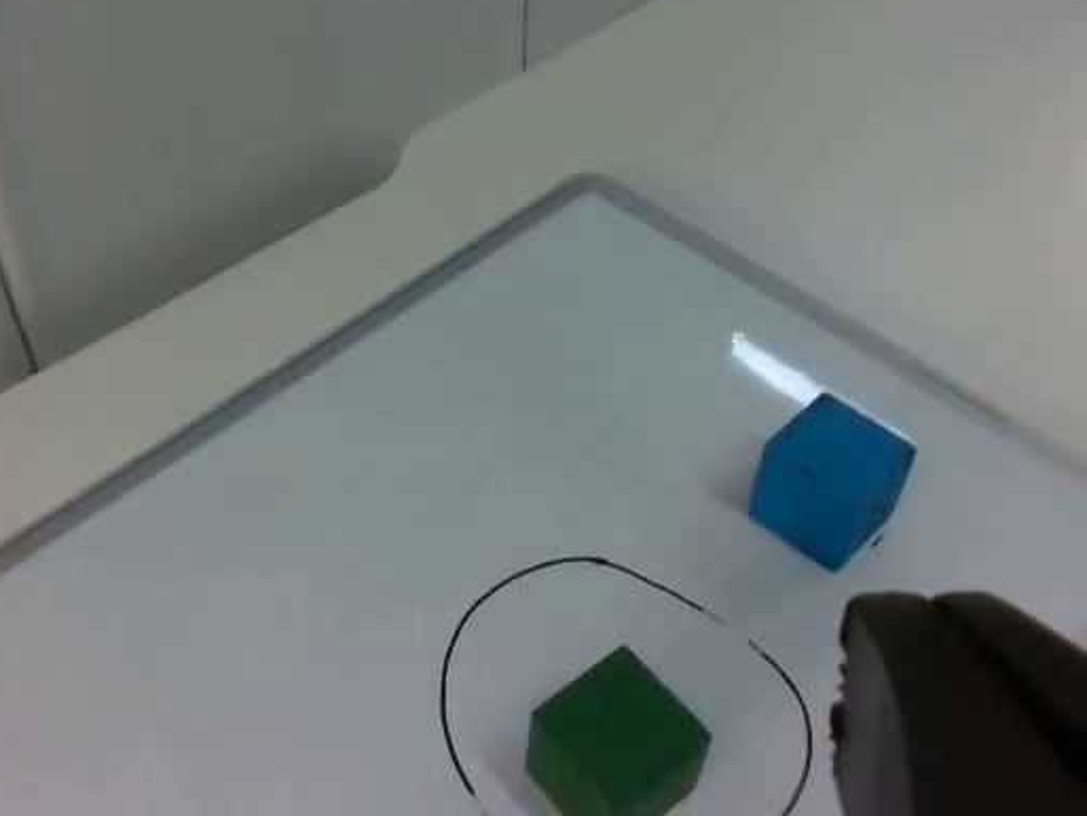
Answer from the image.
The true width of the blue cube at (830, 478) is 6.3 centimetres.
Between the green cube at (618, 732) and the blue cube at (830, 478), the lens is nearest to the green cube.
